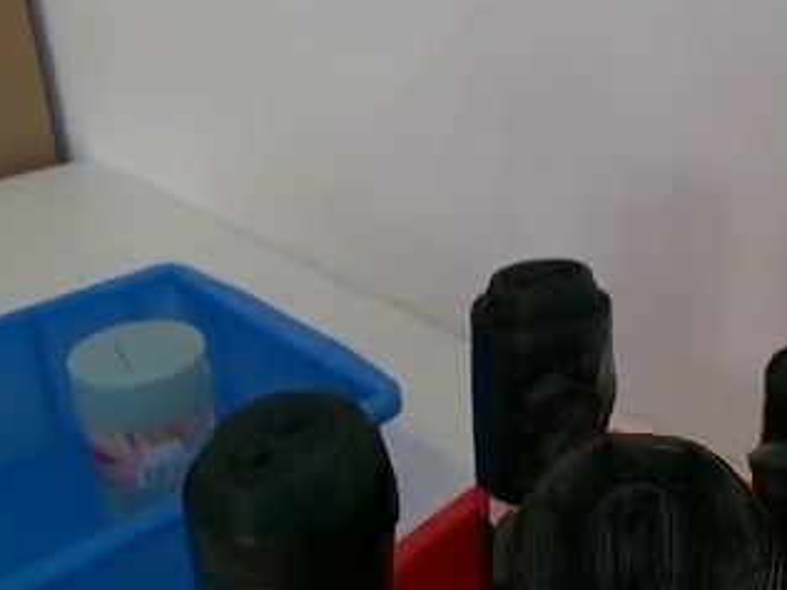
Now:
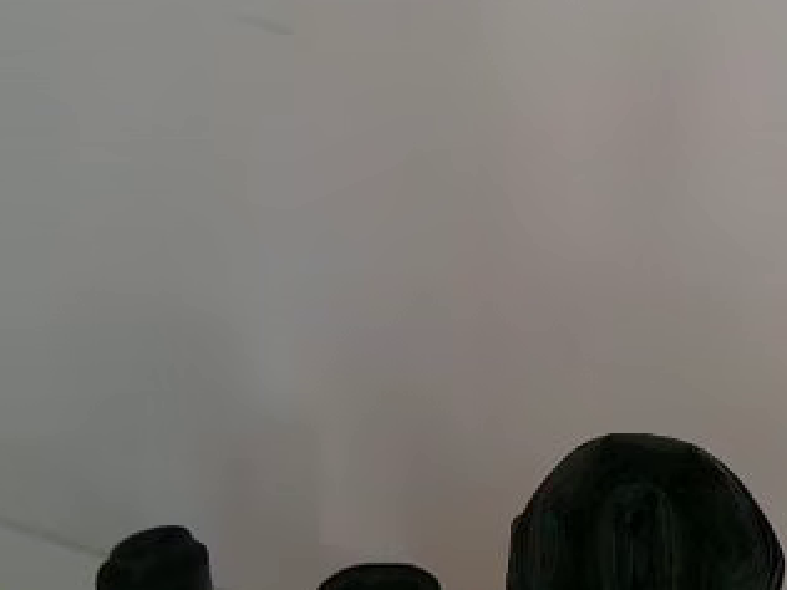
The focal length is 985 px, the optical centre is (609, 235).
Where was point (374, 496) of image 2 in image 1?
out of view
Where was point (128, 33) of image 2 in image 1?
out of view
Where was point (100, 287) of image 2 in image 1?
[484, 20]
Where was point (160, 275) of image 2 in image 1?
[551, 0]
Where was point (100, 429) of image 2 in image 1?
[476, 193]
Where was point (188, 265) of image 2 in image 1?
out of view
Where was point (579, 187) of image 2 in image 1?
out of view
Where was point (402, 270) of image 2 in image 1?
out of view
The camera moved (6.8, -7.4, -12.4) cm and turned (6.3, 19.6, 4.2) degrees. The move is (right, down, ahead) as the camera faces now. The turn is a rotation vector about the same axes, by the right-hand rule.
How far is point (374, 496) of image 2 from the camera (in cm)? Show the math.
Same point in image 1: out of view, so can't triangulate
Estimated depth ≈ 54.3 cm
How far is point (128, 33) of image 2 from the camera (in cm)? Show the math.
Same point in image 1: out of view, so can't triangulate
Estimated depth ≈ 51.2 cm
